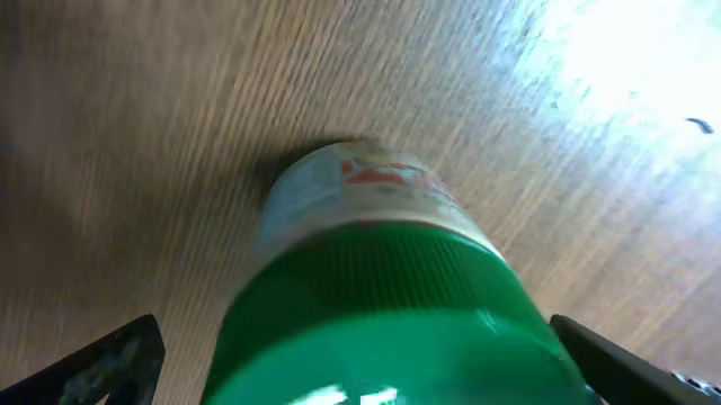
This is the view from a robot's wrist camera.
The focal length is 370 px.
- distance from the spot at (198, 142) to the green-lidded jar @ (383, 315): 0.095 metres
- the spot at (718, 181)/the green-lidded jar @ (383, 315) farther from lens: The spot at (718, 181)
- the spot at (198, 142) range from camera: 0.117 metres
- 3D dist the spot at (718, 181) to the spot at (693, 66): 0.050 metres
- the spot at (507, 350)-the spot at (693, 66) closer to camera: The spot at (507, 350)
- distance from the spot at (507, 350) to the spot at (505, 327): 0.004 metres
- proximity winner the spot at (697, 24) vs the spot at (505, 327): The spot at (505, 327)
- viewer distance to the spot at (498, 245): 0.144 metres
